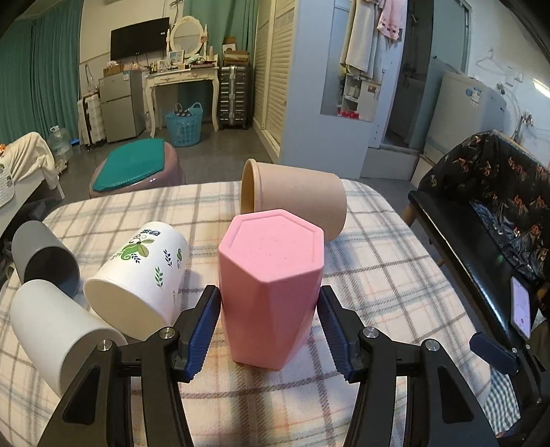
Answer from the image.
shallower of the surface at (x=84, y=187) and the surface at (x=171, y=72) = surface at (x=84, y=187)
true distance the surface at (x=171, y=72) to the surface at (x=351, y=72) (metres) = 1.71
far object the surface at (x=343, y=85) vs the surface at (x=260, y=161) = surface at (x=260, y=161)
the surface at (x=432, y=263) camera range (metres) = 0.23
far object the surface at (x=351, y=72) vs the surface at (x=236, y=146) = surface at (x=236, y=146)
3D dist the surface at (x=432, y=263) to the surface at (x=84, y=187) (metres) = 1.97
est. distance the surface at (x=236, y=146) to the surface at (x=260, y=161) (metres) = 0.38
